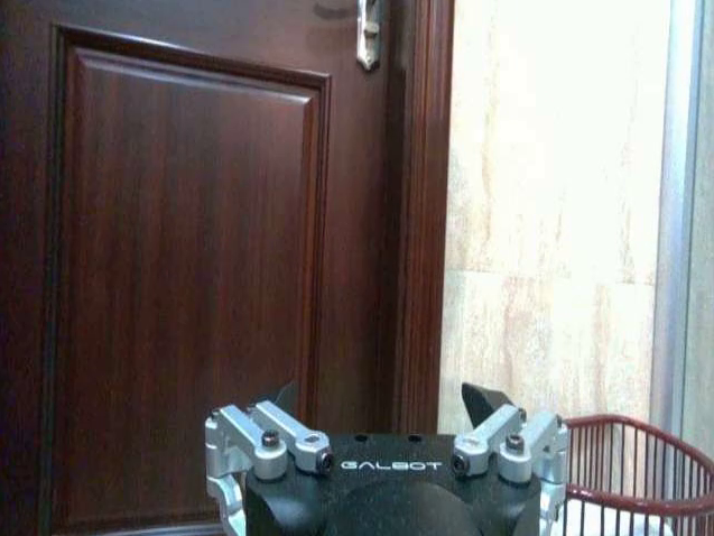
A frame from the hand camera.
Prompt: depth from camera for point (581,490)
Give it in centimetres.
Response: 43.4

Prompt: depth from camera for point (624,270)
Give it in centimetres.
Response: 71.2

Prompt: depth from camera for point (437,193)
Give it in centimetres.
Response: 60.6

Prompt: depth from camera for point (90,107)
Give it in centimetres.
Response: 59.3

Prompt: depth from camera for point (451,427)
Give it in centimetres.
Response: 62.5

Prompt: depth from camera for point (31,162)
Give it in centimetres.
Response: 57.3

